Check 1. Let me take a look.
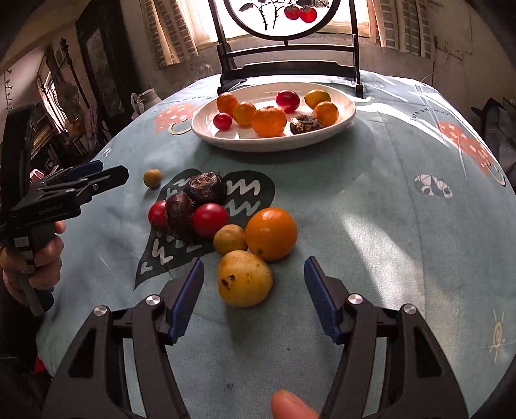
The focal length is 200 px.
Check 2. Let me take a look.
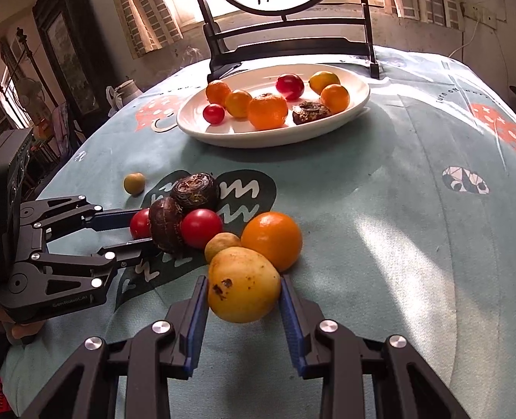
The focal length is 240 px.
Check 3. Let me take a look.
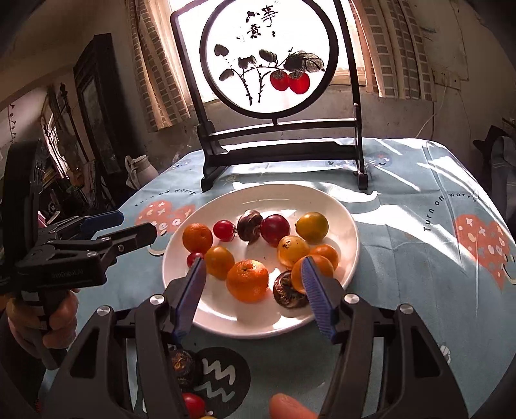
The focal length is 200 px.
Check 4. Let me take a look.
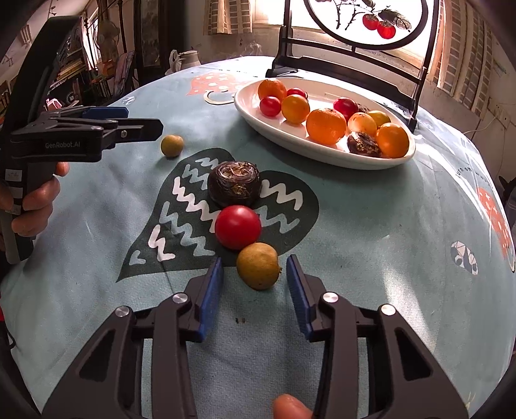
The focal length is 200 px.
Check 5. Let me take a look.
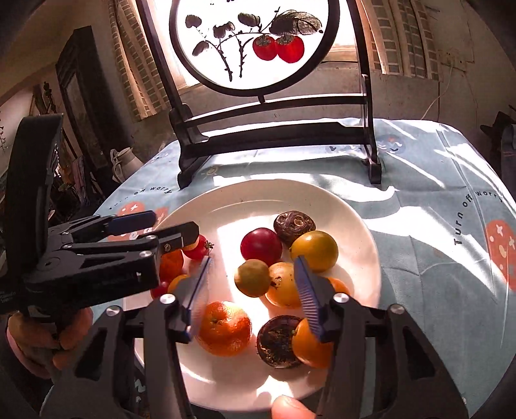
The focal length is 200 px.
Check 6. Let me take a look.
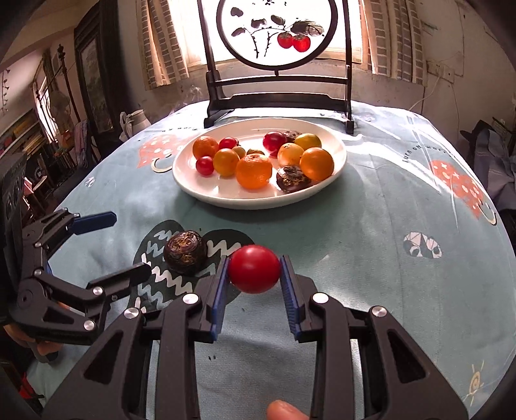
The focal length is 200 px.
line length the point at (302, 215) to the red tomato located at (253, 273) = 12.5cm.
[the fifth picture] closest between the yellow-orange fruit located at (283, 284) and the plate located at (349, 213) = The yellow-orange fruit.
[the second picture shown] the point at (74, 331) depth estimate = 14.3cm.
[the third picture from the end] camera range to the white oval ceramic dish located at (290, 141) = 16.3cm.
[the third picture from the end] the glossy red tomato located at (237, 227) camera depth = 12.3cm.
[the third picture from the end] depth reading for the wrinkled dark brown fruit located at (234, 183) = 14.6cm.
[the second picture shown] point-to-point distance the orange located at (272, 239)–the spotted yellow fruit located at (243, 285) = 4.1cm.
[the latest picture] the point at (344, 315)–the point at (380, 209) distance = 18.1cm.
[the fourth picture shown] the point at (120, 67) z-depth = 116.2cm.
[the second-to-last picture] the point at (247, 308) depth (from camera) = 16.3cm.
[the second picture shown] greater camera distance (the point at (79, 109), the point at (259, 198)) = The point at (79, 109).
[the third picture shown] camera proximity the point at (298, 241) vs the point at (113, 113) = The point at (298, 241).
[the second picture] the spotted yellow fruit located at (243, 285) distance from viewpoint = 9.8cm.
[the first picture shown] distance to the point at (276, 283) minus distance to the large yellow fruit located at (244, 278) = 2.3cm.
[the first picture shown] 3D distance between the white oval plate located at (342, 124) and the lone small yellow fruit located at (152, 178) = 24.4cm.
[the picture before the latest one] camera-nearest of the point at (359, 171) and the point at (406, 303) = The point at (406, 303).
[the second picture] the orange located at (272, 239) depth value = 13.3cm.
